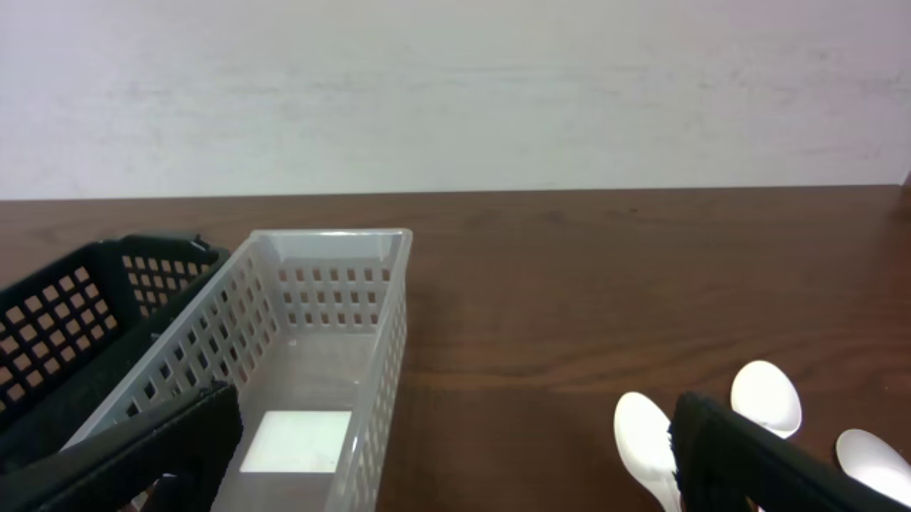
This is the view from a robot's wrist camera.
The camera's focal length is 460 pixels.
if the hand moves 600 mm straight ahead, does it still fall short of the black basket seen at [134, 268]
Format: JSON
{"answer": false}
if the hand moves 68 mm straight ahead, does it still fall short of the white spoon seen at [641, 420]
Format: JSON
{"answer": true}
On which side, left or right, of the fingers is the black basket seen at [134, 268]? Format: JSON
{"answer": "left"}
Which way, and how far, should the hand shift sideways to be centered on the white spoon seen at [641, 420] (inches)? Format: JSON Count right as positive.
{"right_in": 4.6}
